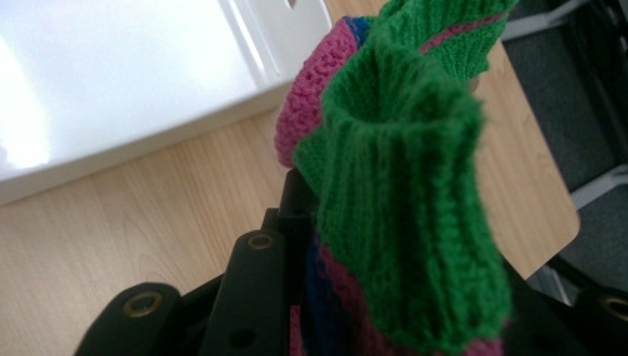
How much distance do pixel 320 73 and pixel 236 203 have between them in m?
0.202

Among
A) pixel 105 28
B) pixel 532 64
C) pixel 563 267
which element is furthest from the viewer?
pixel 532 64

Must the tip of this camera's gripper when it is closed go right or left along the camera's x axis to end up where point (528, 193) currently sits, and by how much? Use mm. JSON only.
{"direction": "right", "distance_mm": 256}

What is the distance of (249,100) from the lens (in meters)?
0.278

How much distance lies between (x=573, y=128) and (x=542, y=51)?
0.375 metres

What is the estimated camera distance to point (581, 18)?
1.447 m

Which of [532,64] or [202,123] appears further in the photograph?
[532,64]

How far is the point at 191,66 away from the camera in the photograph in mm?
275

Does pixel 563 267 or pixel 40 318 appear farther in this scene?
pixel 563 267

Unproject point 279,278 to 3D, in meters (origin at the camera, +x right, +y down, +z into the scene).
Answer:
(-0.007, 0.022, 0.070)

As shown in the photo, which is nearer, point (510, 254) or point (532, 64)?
point (510, 254)

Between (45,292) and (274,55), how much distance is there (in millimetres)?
258

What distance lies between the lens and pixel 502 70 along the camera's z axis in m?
0.408

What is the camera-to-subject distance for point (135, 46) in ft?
0.858

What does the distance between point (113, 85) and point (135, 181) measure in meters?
0.079

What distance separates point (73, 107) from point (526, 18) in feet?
5.739

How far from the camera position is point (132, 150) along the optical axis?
25.0 cm

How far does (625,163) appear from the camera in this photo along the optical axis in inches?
60.14

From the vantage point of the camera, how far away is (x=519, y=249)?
0.376 meters

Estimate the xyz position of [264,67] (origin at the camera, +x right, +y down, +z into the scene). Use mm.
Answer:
(-45, -102, 297)

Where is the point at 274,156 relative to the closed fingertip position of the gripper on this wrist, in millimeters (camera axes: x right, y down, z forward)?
(-44, -26, 178)

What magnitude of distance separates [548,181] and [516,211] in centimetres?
7.4

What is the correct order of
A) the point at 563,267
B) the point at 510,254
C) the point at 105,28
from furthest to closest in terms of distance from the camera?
the point at 563,267 → the point at 510,254 → the point at 105,28

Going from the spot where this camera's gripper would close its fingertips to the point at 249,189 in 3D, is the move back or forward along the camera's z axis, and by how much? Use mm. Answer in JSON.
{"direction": "forward", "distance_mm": 166}

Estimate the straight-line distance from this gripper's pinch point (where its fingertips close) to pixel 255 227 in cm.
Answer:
17.8

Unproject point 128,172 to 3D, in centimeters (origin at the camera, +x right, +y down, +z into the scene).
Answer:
(-14.3, -0.4, 24.8)

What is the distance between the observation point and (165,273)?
9.78 inches
